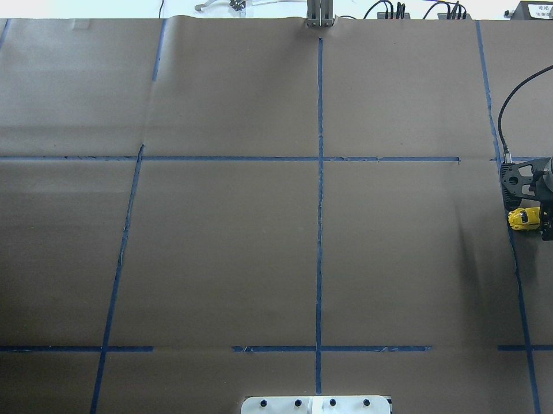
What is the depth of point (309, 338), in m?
0.762
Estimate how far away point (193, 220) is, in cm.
84.7
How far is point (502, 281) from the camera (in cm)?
80.1
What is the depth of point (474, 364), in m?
0.751
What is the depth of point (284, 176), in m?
0.884
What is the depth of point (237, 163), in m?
0.894
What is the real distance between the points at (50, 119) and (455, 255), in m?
0.956
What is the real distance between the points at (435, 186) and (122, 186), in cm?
67.5
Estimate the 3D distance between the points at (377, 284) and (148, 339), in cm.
44.7
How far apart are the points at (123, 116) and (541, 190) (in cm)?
88.8
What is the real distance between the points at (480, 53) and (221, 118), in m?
0.656
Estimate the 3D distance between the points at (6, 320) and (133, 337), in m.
0.248
